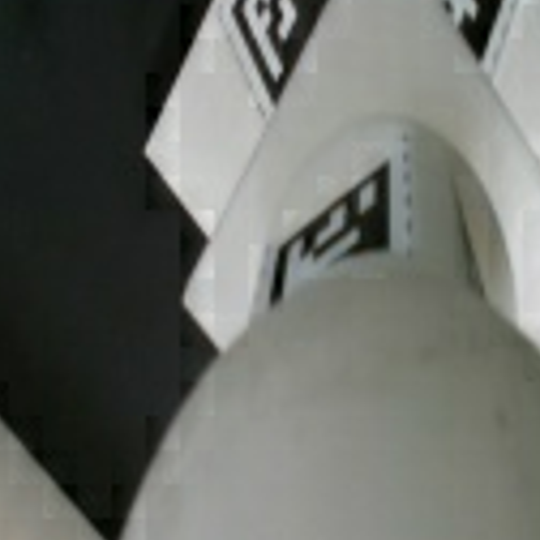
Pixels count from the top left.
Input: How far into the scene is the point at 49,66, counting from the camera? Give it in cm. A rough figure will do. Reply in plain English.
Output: It's roughly 18 cm from the lens.
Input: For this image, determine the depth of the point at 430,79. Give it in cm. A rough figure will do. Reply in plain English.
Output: Approximately 11 cm.
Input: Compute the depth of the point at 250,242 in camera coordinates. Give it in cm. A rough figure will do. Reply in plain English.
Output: Depth: 12 cm.
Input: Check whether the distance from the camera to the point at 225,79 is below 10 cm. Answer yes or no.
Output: no
